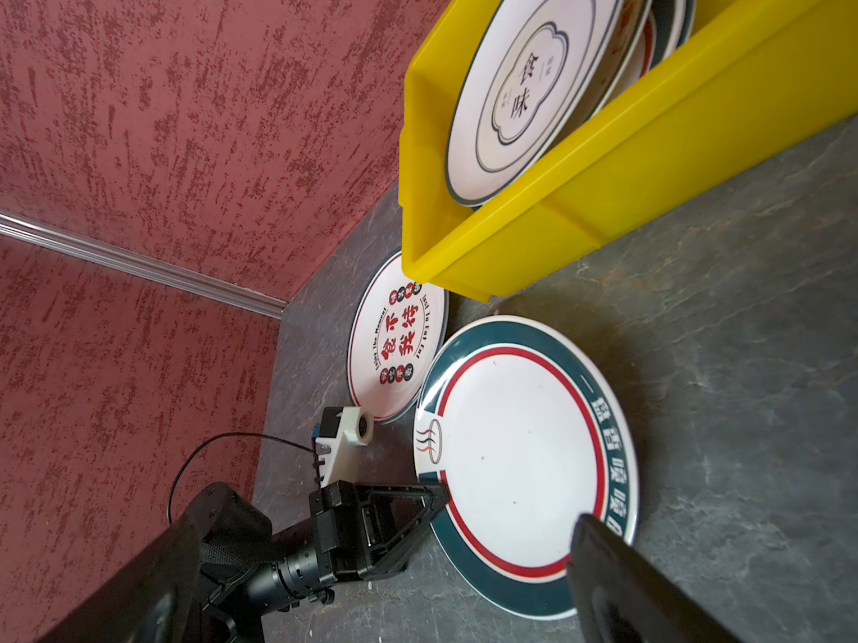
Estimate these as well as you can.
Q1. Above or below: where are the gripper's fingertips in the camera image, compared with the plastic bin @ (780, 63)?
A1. below

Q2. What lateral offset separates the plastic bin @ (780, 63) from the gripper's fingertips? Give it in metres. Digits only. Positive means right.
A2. +0.156

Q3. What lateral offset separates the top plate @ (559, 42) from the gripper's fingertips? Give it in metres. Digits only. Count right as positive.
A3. +0.120

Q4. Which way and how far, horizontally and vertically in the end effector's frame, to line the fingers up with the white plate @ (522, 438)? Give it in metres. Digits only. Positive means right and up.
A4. (+0.103, -0.098)

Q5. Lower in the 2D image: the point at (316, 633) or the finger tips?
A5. the point at (316, 633)

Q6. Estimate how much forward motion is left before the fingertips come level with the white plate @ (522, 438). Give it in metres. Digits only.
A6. 0.141

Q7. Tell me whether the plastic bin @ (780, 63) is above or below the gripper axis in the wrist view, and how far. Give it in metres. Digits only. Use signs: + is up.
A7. +0.107

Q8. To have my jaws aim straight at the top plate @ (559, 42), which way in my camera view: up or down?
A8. up

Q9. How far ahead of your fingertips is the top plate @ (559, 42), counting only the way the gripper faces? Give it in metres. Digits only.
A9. 0.231

